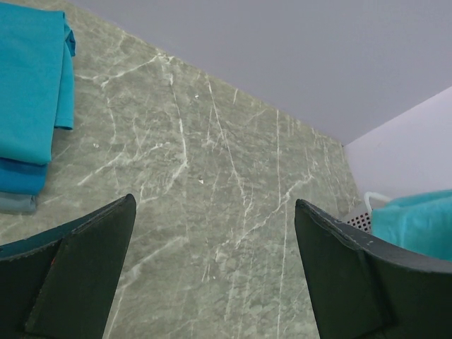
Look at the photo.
How should I move, left or right, to get my gripper in line with the cloth at (37, 38)?
A) right
B) left
B)
Along the approach vector, what's the offset from the TCP to the cloth at (37, 38)?
A) 0.110 metres
B) 0.026 metres
C) 0.053 metres
D) 0.226 metres
D)
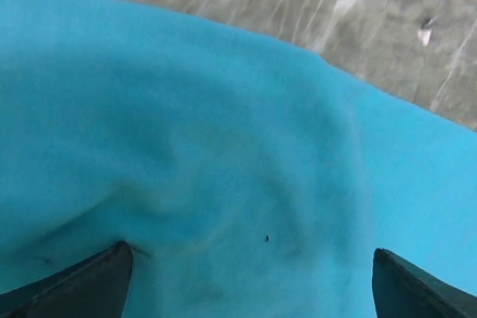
How should I move, left or right, to get my gripper in line with the cloth at (90, 121)?
A) right
B) left
B)
Along the approach vector, what's the offset from the TCP to the cloth at (90, 121)? Measure in meters.
0.024 metres
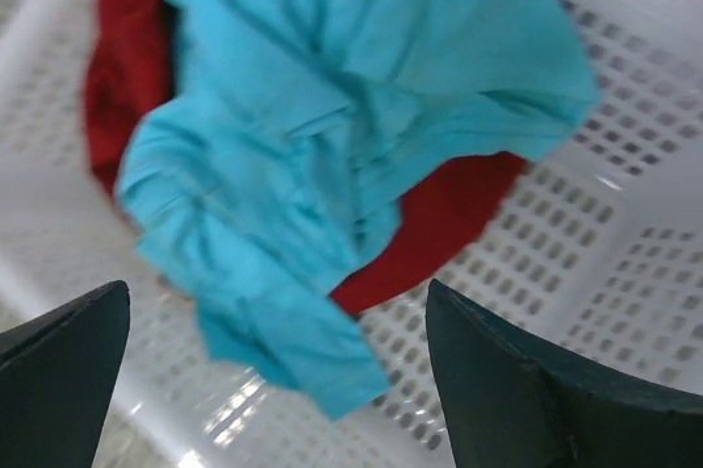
How should I move, left or right, to get my gripper in line with the cloth at (356, 54)?
A) right
B) left
A)
Along the approach vector, what's the offset from the TCP to the cloth at (356, 54)?
A) 0.518 metres
B) 0.249 metres
C) 0.119 metres
D) 0.057 metres
C)
